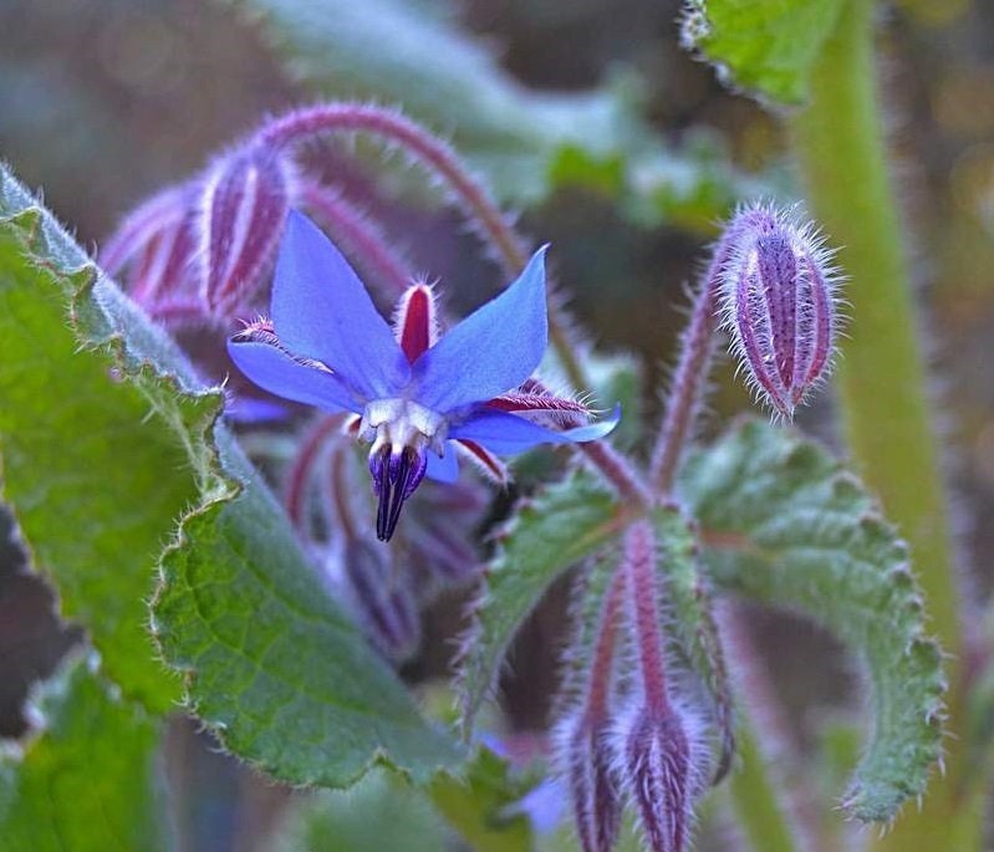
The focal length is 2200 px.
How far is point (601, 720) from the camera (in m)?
0.128
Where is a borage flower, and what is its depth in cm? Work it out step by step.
Location: (407, 368)
Edge pixels: (261, 320), (594, 439)
Size in the image = sqrt((594 - 261)^2 + (439 - 320)^2) = 354 px
Physical size ≈ 1.8 cm
Distance = focal length * physical size / size in the image = 2200 * 1.8 / 354 = 11.2 cm
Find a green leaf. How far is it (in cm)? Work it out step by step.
Location: (826, 582)
Edge pixels: (737, 429), (927, 780)
Size in the image = sqrt((927 - 737)^2 + (780 - 429)^2) = 399 px
Physical size ≈ 2.5 cm
Distance = focal length * physical size / size in the image = 2200 * 2.5 / 399 = 13.8 cm
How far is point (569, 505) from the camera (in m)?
0.136
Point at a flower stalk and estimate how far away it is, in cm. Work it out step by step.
Location: (448, 175)
Edge pixels: (331, 103), (585, 377)
Size in the image = sqrt((585 - 331)^2 + (377 - 103)^2) = 374 px
Physical size ≈ 2.3 cm
Distance = focal length * physical size / size in the image = 2200 * 2.3 / 374 = 13.5 cm
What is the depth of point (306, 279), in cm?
11.0
